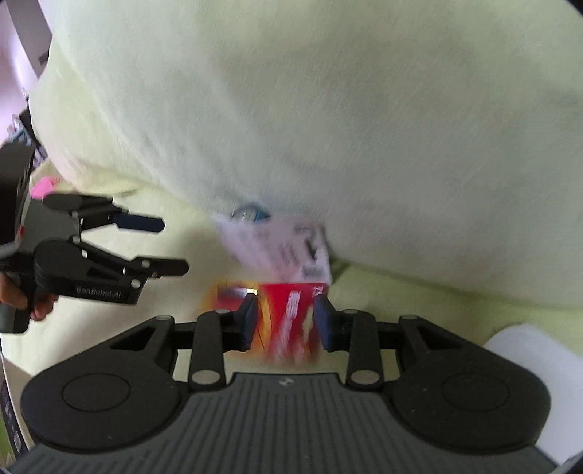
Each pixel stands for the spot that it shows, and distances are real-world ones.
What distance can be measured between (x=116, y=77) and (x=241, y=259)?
26.0 cm

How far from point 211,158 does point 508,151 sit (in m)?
0.236

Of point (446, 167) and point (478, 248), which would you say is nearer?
point (446, 167)

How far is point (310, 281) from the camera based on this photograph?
9.50 inches

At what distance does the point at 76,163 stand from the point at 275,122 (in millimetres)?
710

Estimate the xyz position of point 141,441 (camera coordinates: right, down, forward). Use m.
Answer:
(-0.025, 0.036, 0.032)

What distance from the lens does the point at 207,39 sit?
0.468ft

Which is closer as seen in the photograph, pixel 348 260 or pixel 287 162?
pixel 287 162

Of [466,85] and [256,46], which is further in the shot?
[256,46]

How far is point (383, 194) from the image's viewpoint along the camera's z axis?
0.168 m

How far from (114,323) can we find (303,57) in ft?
1.121

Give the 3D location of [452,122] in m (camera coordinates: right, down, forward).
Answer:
(0.080, -0.053, 0.106)

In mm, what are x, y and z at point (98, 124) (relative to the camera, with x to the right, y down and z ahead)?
(-334, -195, 377)

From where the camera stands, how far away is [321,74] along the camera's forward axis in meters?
0.127

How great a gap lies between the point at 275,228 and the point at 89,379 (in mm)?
181

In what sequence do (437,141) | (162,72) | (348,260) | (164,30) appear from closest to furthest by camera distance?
(437,141), (164,30), (162,72), (348,260)

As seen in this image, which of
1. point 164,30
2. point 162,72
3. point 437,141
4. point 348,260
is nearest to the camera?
point 437,141

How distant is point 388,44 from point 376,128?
0.048 meters

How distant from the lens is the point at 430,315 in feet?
0.619

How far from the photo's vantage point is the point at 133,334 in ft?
0.250

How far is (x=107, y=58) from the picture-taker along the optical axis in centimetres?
21.5

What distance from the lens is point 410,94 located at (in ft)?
0.357

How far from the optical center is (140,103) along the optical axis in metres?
0.245
